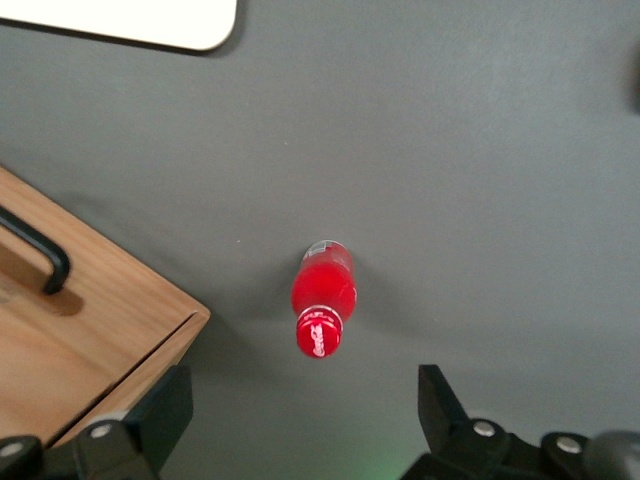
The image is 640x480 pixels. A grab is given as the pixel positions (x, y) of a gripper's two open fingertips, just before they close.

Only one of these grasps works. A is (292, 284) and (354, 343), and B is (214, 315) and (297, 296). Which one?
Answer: A

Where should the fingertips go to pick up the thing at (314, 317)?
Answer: [[283, 325], [356, 313]]

